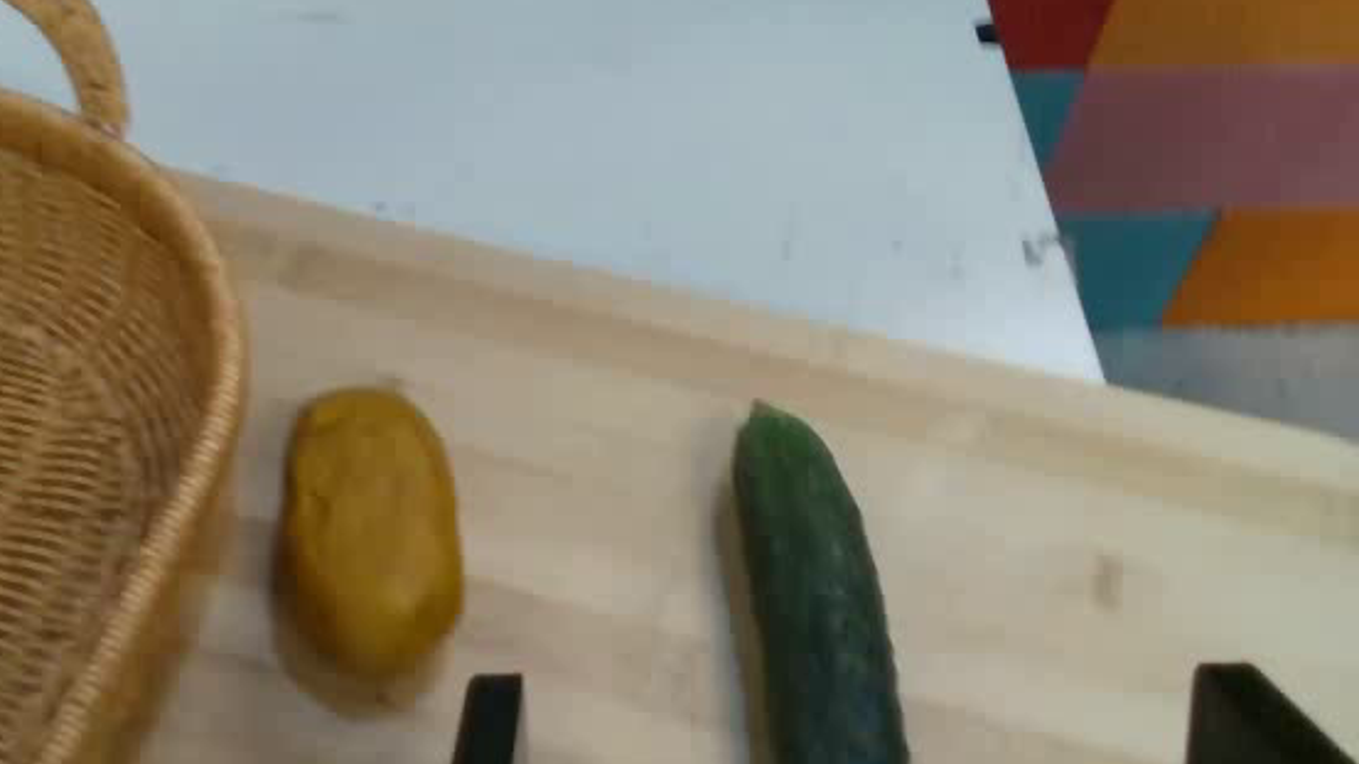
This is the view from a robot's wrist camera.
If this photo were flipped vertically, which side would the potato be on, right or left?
left
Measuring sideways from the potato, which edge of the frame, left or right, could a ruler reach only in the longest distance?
right
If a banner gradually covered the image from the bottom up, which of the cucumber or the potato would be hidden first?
the cucumber
